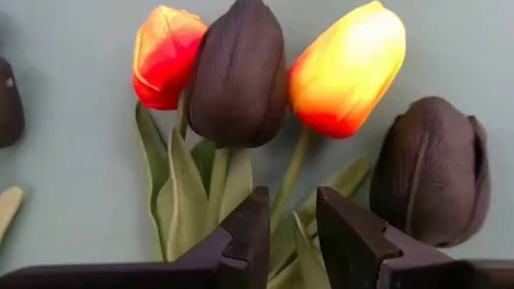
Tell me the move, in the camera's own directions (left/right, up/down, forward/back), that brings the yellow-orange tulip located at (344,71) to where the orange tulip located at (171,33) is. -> 2.3 inches left, 0.7 inches up, 0.6 inches forward
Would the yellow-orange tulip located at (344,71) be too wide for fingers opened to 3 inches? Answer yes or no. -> no
